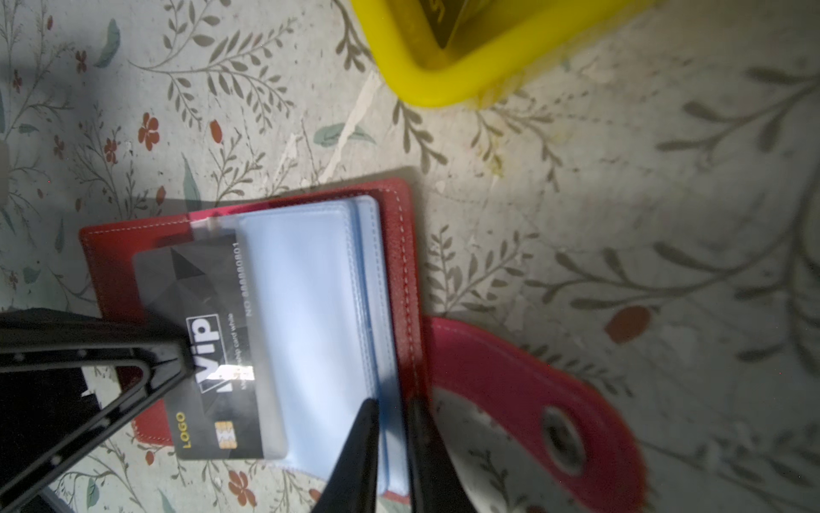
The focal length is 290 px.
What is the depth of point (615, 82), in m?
0.068
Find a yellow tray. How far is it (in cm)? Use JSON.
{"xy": [420, 72], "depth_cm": 4.7}
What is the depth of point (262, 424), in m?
0.111
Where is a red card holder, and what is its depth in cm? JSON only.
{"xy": [124, 305], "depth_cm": 13.1}
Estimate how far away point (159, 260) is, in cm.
10.8
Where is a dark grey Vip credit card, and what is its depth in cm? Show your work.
Location: (192, 293)
Opposite edges: (184, 244), (225, 458)
Size in pixels = √((225 - 184)² + (458 - 244)²) = 218 px
True size ≈ 8.1 cm
Depth = focal length × true size / size in pixels = 290 × 8.1 / 218 = 10.8 cm
